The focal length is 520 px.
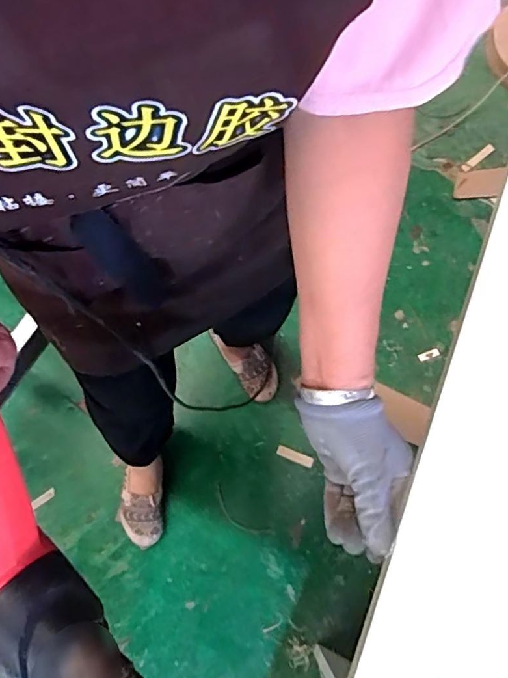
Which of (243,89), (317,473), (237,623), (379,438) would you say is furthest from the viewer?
(317,473)

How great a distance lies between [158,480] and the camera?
110.7 centimetres

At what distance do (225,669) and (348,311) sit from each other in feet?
3.218

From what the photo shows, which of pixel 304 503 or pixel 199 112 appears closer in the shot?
pixel 199 112

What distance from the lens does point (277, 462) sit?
1187mm

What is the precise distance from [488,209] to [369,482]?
1231 millimetres

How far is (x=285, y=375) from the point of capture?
126.2 centimetres

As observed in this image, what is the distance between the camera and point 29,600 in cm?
30.3

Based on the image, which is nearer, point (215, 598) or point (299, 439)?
point (215, 598)

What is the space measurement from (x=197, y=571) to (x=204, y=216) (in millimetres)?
916

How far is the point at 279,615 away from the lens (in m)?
1.077

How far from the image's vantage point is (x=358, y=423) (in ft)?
1.267

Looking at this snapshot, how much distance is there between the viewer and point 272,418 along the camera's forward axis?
48.25 inches

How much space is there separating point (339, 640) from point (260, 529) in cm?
26.6

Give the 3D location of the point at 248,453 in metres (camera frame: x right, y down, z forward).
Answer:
(-0.013, 0.263, 1.187)

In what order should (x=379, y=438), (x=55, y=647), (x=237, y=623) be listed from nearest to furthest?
1. (x=55, y=647)
2. (x=379, y=438)
3. (x=237, y=623)

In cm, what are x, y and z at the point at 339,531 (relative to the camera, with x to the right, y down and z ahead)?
(6.9, 15.4, 41.5)

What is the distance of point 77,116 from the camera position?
0.608ft

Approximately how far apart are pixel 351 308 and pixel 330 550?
0.927 metres

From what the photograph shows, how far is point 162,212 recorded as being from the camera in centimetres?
40.0

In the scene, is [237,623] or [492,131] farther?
[492,131]

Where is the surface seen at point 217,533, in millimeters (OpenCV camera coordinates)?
(-80, 429, 1137)

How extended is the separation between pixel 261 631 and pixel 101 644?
2.869ft
